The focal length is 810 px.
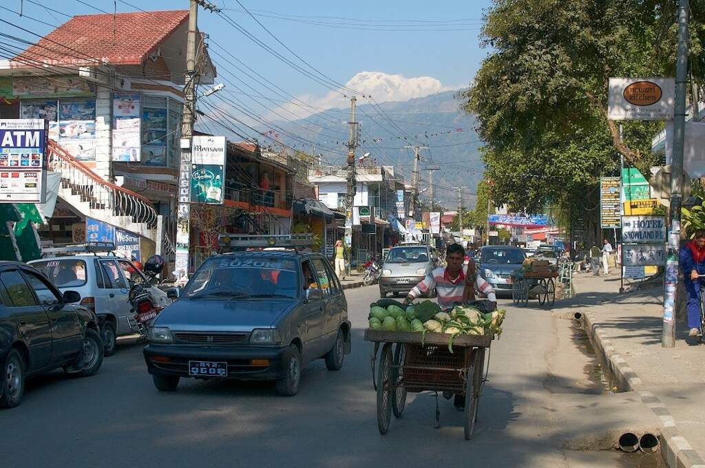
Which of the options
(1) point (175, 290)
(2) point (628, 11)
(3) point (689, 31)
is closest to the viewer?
(1) point (175, 290)

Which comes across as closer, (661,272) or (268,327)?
(268,327)

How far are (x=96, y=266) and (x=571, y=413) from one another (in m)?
8.74

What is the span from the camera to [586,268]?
52.8 meters

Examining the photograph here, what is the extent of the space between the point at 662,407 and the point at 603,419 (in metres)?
0.67

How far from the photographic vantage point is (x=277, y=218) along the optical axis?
44094mm

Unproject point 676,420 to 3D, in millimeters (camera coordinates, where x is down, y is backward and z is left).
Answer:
(1752, -7602, -3048)

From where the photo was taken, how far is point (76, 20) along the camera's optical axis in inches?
1373

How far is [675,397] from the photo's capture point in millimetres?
8867

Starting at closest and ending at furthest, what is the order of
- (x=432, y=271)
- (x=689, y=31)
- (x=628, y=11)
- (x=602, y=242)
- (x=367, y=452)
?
1. (x=367, y=452)
2. (x=432, y=271)
3. (x=689, y=31)
4. (x=628, y=11)
5. (x=602, y=242)

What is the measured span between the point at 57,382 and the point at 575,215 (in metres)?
50.4

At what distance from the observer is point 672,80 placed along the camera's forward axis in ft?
41.8

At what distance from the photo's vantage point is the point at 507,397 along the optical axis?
9.91 m

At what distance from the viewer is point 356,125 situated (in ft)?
158

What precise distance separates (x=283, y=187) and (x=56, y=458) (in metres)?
38.7

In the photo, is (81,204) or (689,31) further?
(81,204)

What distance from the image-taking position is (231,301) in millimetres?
9844

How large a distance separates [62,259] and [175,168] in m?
16.4

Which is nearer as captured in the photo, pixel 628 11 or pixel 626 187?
pixel 628 11

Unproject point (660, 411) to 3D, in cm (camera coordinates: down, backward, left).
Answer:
(175, -799, -305)

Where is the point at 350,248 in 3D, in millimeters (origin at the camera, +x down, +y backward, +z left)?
(772, -44188, 132)

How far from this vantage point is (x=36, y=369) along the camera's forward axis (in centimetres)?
935

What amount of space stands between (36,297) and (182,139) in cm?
1251
